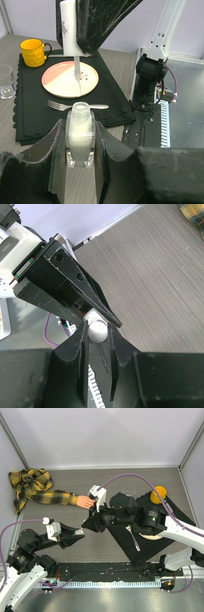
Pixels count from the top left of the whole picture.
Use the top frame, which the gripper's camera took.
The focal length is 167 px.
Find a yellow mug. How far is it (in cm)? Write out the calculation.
Pixel: (33, 52)
Endpoints: (34, 39), (39, 66)
Apparent span = sqrt((39 - 34)^2 + (66 - 39)^2) = 27 px
Physical span: about 11.1 cm
Depth = focal length * physical span / apparent span = 167 * 11.1 / 27 = 68.7 cm
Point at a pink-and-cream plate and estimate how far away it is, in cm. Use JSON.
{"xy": [69, 78], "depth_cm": 62.6}
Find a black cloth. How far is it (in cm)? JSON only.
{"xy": [32, 115], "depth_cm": 50.7}
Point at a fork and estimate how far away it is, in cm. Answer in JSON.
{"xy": [61, 107], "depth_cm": 53.0}
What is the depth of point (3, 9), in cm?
86.6
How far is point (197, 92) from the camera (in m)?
0.59
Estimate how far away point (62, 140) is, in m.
0.10
